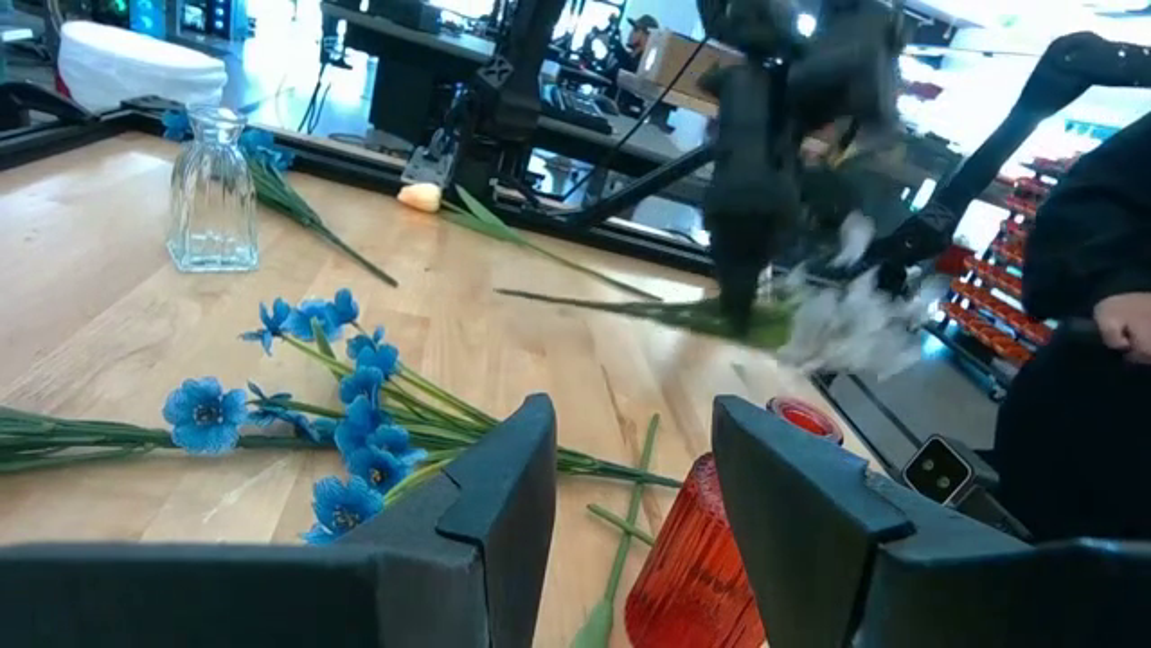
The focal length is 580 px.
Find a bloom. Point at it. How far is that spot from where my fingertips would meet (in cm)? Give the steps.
Where the fingertips would meet: pixel (634, 431), depth ≈ 11.0 cm
Bloom: pixel (205, 413), depth ≈ 27.0 cm
Ahead = object depth − fingertip depth = 27.0 − 11.0 = 16.0 cm
Right of the fingertips ≈ -18.5 cm
Down from the fingertips ≈ 2.0 cm
Straight-line distance = √(ahead² + right² + down²) = √(16.0² + (-18.5)² + 2.0²) = 24.5 cm
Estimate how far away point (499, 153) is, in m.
0.714
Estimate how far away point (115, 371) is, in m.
0.318
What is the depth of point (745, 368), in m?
0.584
